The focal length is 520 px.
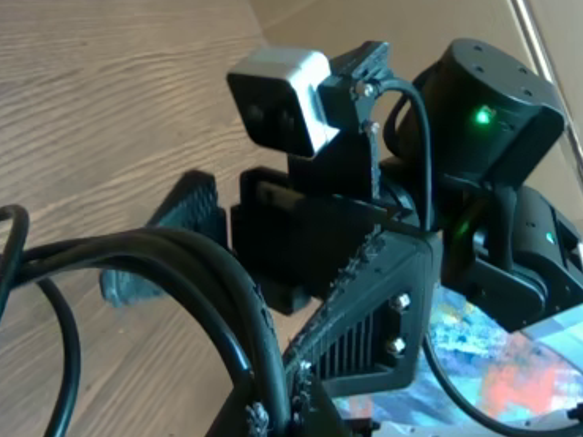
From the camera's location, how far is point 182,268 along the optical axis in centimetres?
10.8

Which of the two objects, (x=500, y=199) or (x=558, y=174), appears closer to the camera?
(x=500, y=199)

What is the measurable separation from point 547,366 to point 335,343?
1030 millimetres

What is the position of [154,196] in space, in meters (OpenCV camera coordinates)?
(-0.162, -0.026, 0.604)

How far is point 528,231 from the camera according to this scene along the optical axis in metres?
0.286

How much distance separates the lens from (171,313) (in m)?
0.575

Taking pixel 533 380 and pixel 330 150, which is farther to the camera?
pixel 533 380

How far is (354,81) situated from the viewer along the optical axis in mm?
199

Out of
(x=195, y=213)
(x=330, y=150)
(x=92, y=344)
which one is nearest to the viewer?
(x=330, y=150)

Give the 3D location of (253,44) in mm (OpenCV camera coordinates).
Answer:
(-69, -316, 931)

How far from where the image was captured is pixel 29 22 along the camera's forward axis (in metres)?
0.517

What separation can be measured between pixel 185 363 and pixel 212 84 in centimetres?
42.0

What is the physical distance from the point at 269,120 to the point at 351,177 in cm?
4.4

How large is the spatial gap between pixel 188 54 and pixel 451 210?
1.870 ft

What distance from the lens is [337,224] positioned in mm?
227

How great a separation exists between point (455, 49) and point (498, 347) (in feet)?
3.130

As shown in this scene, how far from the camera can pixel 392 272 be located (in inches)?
7.38

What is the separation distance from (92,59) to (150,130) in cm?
10.4

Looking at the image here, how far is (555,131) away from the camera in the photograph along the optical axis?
0.254m

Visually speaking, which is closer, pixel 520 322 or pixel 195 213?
pixel 195 213

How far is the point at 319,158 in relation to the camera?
23.2 cm

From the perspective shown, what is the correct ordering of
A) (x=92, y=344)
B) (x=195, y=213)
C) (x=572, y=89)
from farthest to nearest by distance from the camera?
(x=572, y=89), (x=92, y=344), (x=195, y=213)

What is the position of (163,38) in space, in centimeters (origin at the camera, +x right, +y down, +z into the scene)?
(-17.7, -24.9, 70.4)
